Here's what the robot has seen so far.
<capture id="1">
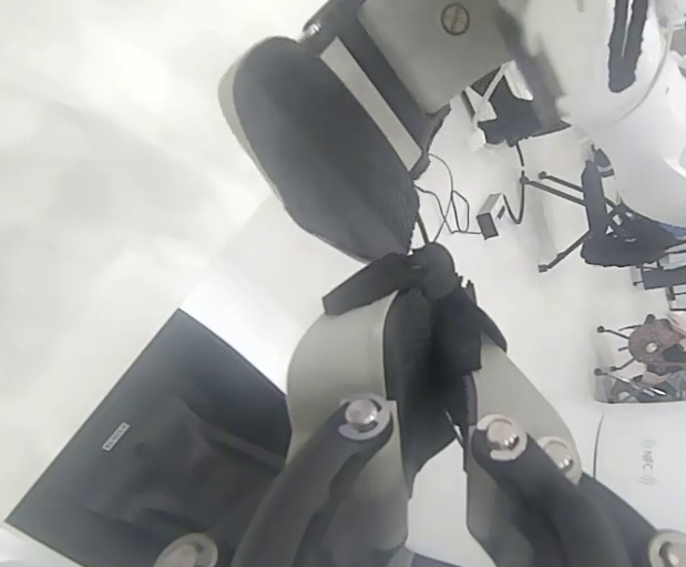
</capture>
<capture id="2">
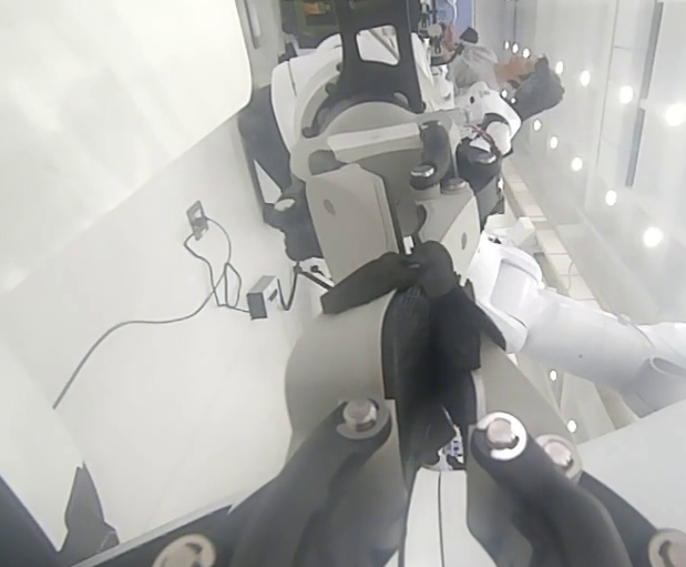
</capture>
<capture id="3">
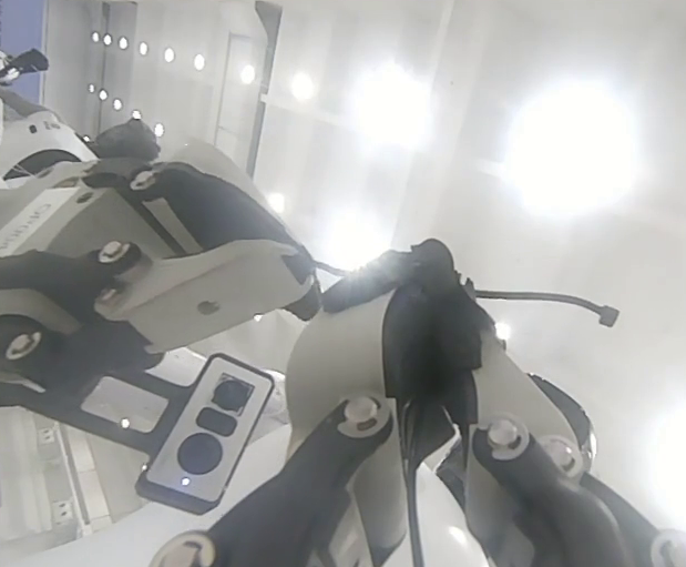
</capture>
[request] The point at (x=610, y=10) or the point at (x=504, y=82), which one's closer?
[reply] The point at (x=610, y=10) is in front.
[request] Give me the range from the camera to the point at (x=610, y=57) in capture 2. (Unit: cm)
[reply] Close to 583.8cm.
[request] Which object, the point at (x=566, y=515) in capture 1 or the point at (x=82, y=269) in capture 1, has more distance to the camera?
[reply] The point at (x=82, y=269) in capture 1.
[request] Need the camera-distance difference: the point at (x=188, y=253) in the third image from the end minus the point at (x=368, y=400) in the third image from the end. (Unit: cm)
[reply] The gap is 29.0cm.
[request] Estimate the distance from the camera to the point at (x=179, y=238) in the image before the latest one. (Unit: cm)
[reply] Estimated at 186.2cm.
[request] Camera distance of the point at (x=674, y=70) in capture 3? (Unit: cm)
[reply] It's roughly 245.3cm from the lens.
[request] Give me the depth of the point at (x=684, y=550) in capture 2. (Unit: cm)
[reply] Somewhere near 6.1cm.
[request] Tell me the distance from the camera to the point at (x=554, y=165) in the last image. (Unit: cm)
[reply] I'd estimate 270.8cm.
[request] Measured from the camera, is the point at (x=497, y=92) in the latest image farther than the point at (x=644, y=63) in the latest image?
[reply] yes
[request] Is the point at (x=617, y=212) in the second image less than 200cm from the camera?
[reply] no
